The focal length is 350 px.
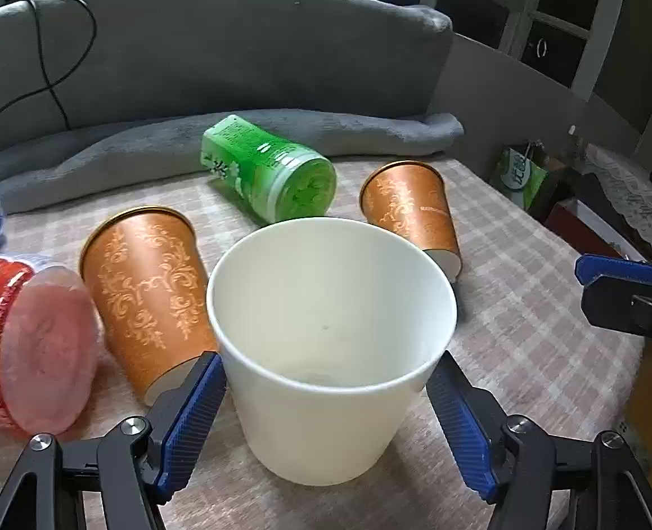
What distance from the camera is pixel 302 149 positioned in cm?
24.6

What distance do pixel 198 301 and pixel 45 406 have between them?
0.088 meters

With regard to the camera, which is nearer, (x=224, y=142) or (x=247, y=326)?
(x=247, y=326)

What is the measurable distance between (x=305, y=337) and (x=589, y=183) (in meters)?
1.160

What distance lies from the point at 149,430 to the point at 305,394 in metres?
0.041

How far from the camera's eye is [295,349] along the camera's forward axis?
15.5 cm

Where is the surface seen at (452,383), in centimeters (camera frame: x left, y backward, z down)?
(-3.8, -9.4, 3.5)

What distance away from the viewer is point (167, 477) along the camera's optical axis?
62 millimetres

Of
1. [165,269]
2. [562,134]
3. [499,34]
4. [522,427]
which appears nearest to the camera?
[522,427]

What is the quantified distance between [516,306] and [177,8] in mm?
407

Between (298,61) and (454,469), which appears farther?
(298,61)

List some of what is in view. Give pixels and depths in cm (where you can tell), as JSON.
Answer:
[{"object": "red snack tub", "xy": [0, 335]}, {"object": "cream cup", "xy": [329, 341], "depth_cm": 15.6}, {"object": "grey cushion", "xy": [198, 59], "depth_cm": 28.5}, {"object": "checked cloth", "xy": [529, 331], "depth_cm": 23.8}, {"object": "green canister", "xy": [271, 172], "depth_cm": 23.7}]

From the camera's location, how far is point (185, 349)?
0.125 meters

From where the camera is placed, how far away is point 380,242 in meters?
0.130

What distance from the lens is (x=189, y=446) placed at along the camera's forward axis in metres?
0.078

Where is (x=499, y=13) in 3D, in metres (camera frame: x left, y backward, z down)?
(-0.903, -1.282, -1.316)

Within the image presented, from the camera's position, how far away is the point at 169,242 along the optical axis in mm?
154

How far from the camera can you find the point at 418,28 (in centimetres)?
37.7
